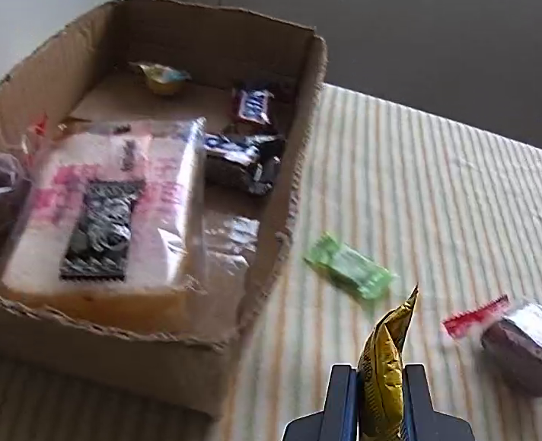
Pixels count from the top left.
1. Quick one: depth of the spot at (483, 390)? [millimeters] Number only.
204
2. At what distance from the camera does the spot at (163, 110) appear? [millimeters] Number only.
316
3. Tell me how far it is between the spot at (527, 47) and the spot at (483, 390). [millimeters] Number only.
680
4. Check: the spot at (23, 114) nearer than 100 millimetres to camera?
No.
